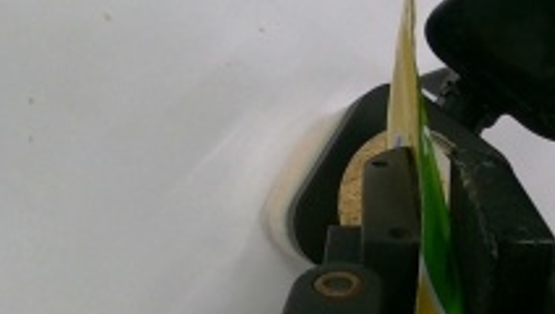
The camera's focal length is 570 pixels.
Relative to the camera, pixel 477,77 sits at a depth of 19.6 cm.
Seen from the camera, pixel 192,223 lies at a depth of 26.9 cm.
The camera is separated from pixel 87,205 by 26.2 cm.
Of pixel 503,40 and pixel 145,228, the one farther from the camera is pixel 145,228.
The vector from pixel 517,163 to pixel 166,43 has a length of 19.2 cm.
